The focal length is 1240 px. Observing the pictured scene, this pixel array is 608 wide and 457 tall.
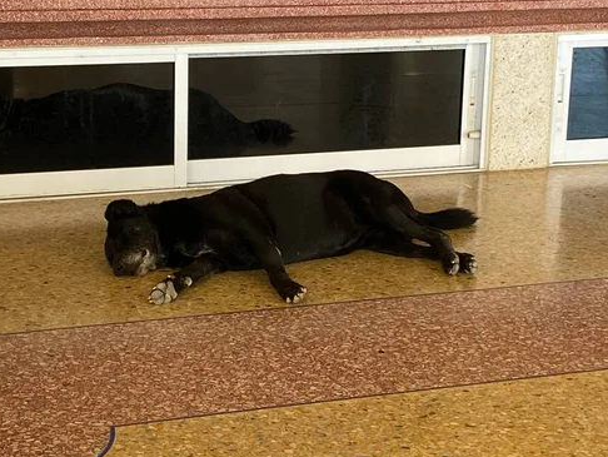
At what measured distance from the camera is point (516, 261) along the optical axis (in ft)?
13.1

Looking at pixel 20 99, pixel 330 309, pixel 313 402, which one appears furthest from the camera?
pixel 20 99

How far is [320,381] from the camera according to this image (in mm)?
3037

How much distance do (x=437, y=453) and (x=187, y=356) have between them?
80 cm

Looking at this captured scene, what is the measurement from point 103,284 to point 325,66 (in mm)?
1543

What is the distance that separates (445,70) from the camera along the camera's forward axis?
199 inches

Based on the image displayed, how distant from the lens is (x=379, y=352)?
3.23 meters

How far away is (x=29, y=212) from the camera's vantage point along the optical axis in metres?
4.44

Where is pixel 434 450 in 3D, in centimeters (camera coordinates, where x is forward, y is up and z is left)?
(268, -48, -28)

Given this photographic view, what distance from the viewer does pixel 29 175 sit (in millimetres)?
4538

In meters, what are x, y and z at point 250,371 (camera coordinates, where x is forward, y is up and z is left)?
(3.09, -0.36, 0.13)

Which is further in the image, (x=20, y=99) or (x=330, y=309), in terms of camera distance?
(x=20, y=99)

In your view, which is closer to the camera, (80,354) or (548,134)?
(80,354)

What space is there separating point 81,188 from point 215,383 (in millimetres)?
1794

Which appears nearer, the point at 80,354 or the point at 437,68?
the point at 80,354

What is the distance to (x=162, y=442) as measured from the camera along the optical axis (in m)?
2.69

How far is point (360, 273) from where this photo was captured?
3.88 metres

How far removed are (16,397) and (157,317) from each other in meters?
0.63

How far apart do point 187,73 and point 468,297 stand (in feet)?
5.08

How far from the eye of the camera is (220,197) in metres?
3.84

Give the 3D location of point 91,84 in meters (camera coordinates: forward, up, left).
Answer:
(4.54, 0.53, 0.78)

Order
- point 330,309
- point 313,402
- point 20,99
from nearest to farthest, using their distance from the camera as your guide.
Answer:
1. point 313,402
2. point 330,309
3. point 20,99

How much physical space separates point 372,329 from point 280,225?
24.0 inches
